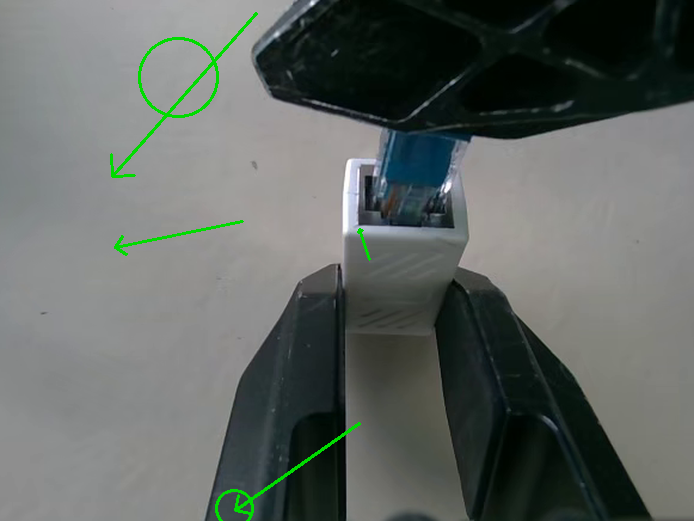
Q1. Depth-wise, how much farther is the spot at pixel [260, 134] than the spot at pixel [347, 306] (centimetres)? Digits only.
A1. 2.6

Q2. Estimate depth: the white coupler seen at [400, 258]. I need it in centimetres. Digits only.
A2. 8.1

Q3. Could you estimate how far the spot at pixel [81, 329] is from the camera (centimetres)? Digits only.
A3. 10.3

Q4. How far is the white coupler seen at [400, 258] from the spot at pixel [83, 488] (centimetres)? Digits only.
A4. 7.9

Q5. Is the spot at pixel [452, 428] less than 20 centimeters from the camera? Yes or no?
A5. Yes

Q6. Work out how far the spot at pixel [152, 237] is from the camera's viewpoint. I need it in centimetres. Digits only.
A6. 11.0

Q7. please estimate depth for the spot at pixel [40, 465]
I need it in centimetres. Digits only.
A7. 9.5

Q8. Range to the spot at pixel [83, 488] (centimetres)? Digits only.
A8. 9.4

